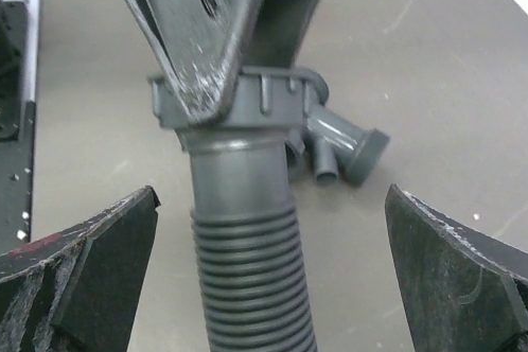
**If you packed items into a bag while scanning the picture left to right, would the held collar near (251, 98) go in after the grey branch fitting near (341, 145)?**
No.

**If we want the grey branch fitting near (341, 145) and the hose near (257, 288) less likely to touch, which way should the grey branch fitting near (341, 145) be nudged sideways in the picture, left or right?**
Right.

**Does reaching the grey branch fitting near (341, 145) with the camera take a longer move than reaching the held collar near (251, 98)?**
Yes.

